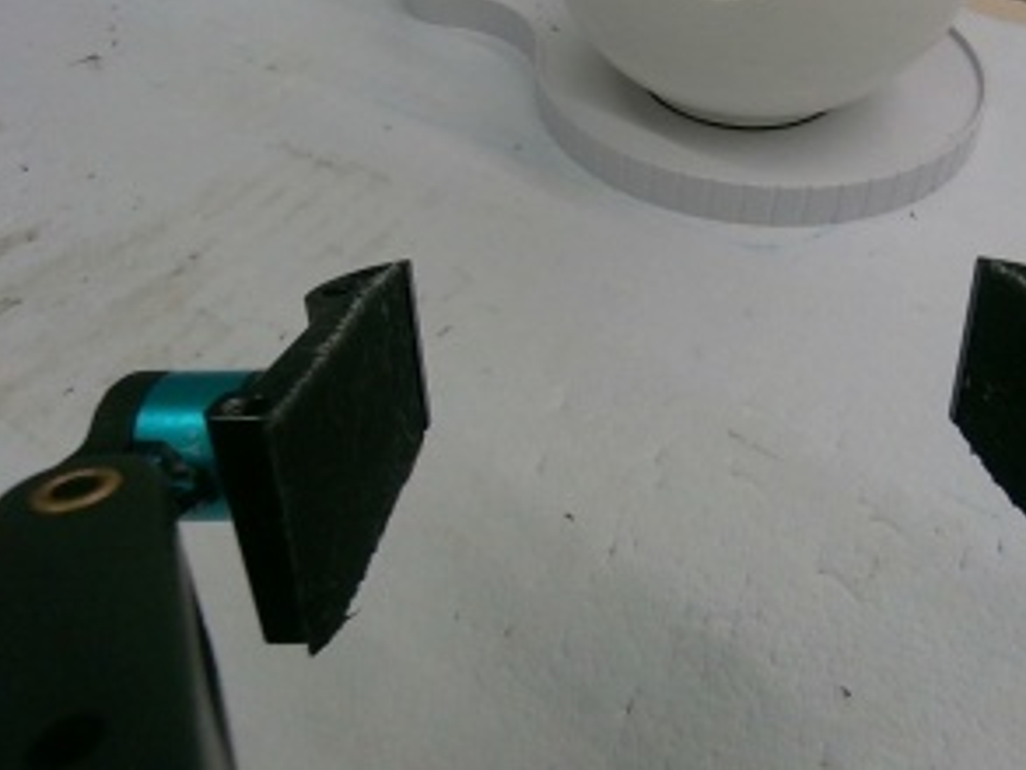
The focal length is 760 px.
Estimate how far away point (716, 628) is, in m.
0.16
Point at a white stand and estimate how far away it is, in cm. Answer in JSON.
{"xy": [828, 169], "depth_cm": 24.1}
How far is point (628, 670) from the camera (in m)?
0.15
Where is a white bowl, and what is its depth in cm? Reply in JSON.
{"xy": [761, 57], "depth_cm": 21.4}
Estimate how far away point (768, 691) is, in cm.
14.9
